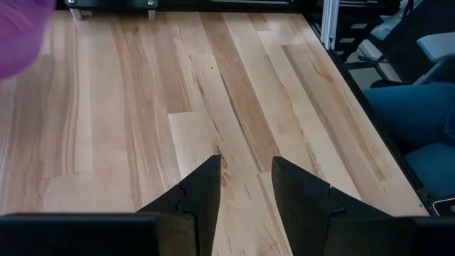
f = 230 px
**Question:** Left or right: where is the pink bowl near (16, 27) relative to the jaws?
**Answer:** left

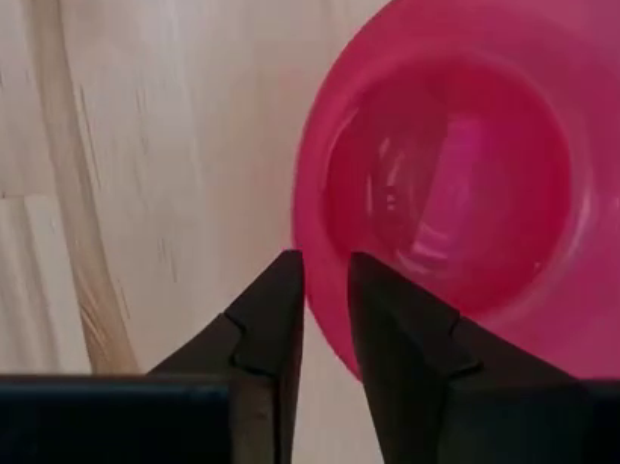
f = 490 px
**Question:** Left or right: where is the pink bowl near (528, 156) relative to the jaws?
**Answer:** right

